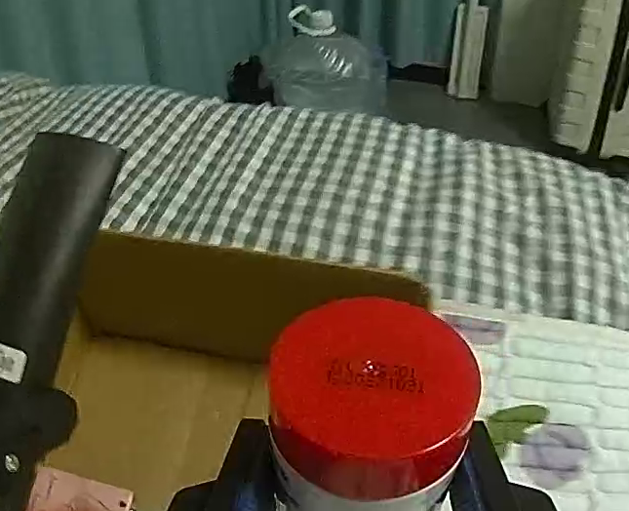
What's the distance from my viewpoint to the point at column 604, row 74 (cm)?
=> About 153.2 cm.
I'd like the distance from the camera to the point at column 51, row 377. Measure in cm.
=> About 19.1 cm.
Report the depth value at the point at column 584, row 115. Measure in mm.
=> About 1635 mm.
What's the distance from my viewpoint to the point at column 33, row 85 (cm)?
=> About 69.4 cm.
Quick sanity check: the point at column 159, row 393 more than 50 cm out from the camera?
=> No.
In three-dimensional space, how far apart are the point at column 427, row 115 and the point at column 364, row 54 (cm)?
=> About 51.1 cm.
